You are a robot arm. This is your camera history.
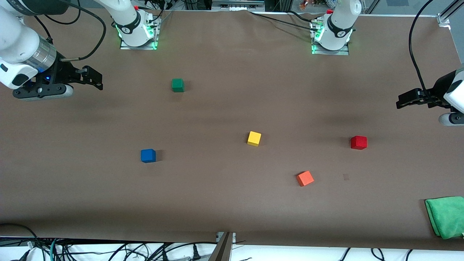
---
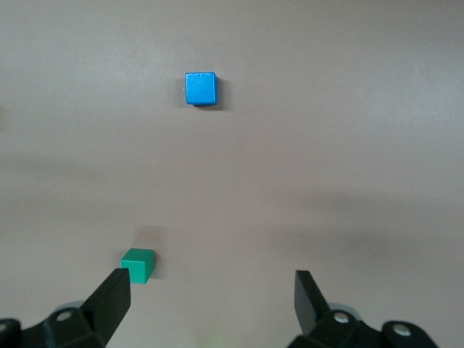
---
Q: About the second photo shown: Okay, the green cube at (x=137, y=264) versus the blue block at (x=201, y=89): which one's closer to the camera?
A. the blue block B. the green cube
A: A. the blue block
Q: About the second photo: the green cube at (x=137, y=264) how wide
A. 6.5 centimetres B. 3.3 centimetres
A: A. 6.5 centimetres
